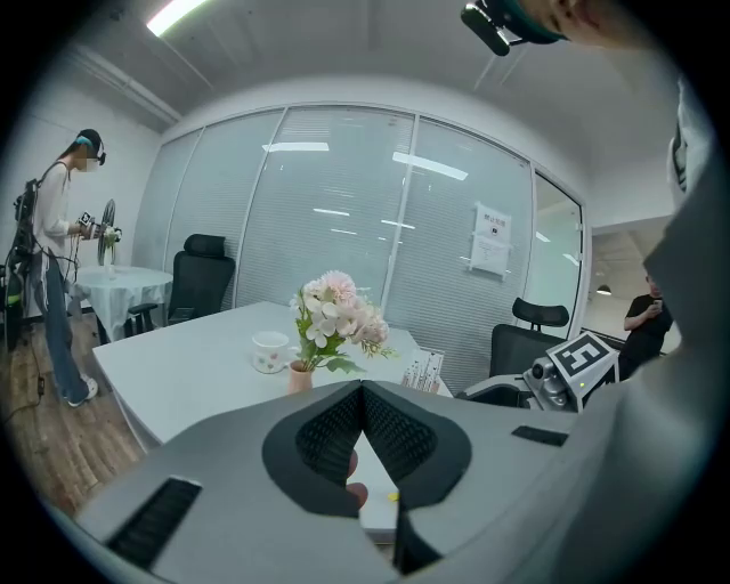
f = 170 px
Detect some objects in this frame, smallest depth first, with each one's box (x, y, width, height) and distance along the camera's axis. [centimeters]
pink flower bouquet: [290, 271, 105, 102], 21.2 cm
pink vase: [287, 360, 26, 35], 26.2 cm
white mug: [252, 331, 39, 43], 39.7 cm
white paper sign: [474, 203, 37, 41], 105.0 cm
white paper sign: [470, 235, 40, 41], 107.4 cm

